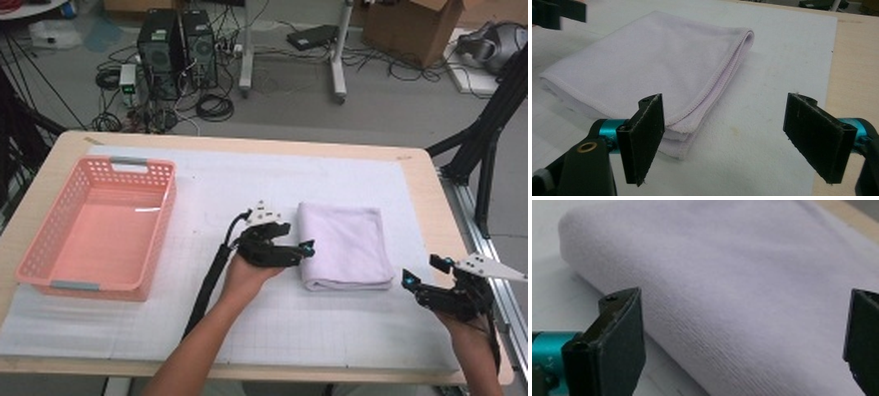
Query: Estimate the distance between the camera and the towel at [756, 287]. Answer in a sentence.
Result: That's 17.3 cm.
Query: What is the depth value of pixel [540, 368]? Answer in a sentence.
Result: Its depth is about 7.1 cm.
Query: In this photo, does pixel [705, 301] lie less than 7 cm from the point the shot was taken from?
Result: Nope
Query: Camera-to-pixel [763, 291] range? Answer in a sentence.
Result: It's 17.2 cm away.
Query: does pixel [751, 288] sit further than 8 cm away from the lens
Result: Yep
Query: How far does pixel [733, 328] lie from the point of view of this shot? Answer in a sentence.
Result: Pixel [733, 328] sits about 13.9 cm away.
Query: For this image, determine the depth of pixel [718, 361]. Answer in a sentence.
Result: The camera is 13.9 cm from pixel [718, 361].
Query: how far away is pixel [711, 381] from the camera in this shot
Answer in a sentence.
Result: The camera is 14.4 cm from pixel [711, 381].
